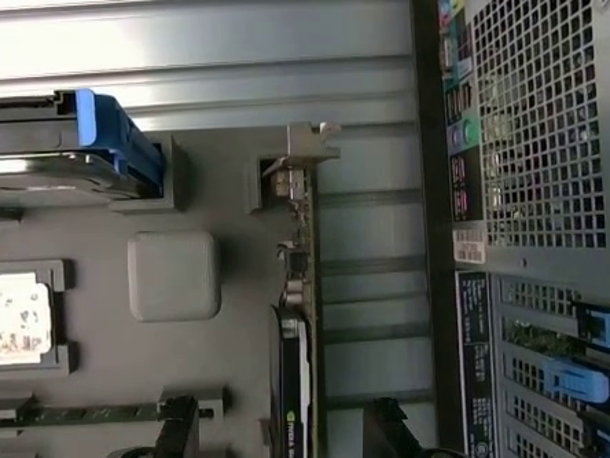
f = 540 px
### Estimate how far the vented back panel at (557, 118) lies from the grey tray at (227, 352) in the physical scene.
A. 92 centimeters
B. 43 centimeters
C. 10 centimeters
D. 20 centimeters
D.

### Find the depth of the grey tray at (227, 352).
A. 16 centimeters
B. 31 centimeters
B.

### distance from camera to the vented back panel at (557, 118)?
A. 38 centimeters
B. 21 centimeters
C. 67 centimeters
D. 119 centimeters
B.

